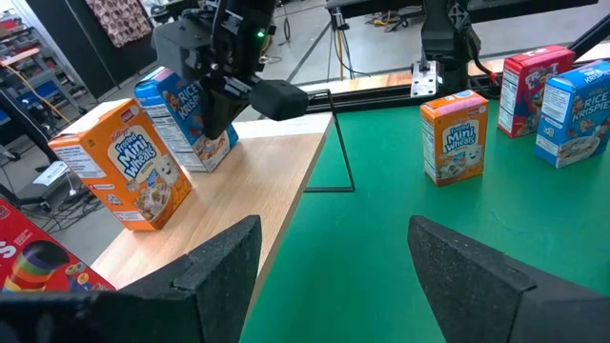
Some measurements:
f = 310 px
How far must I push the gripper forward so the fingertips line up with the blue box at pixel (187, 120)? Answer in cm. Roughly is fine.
26 cm
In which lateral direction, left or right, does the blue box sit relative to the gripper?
left
